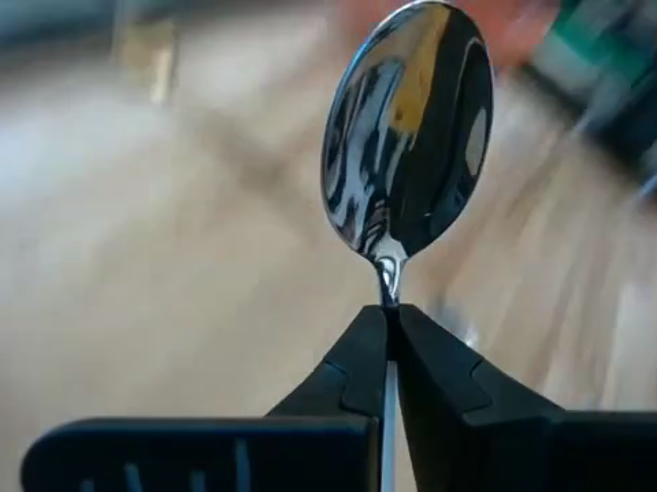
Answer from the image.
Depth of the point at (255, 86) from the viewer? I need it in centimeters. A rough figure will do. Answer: Approx. 33 centimeters
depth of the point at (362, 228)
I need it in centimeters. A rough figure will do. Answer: Approx. 11 centimeters
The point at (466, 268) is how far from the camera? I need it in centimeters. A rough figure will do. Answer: Approx. 31 centimeters
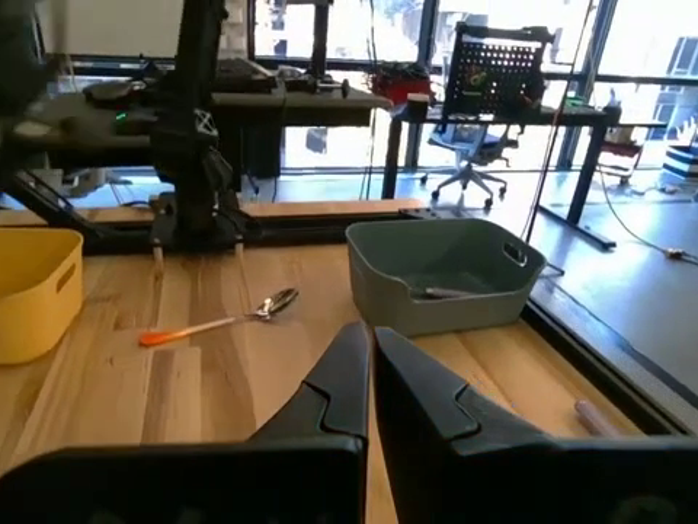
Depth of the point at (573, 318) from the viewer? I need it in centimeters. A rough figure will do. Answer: Approx. 215 centimeters
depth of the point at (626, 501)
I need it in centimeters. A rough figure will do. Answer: Approx. 4 centimeters
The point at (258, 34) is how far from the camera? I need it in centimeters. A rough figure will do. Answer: Approx. 301 centimeters
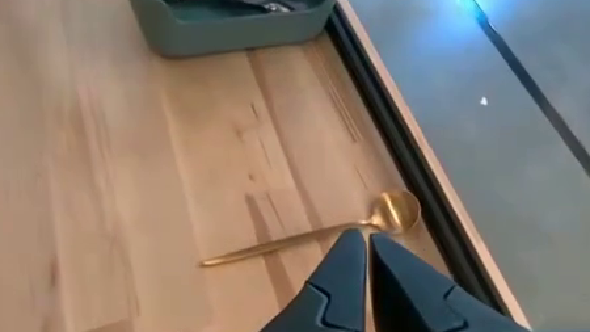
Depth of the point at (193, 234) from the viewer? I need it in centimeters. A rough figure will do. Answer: Approx. 33 centimeters
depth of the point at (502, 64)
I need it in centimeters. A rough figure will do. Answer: Approx. 182 centimeters
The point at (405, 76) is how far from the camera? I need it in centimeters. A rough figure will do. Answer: Approx. 170 centimeters
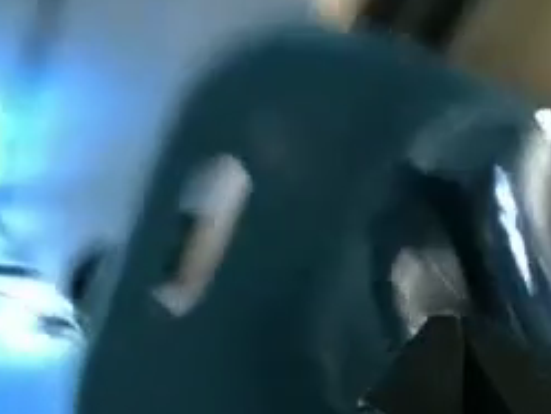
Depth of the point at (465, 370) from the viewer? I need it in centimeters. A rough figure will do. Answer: Approx. 8 centimeters
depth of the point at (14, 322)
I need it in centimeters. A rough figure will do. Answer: Approx. 222 centimeters
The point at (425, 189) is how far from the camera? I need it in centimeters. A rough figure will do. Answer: Approx. 14 centimeters
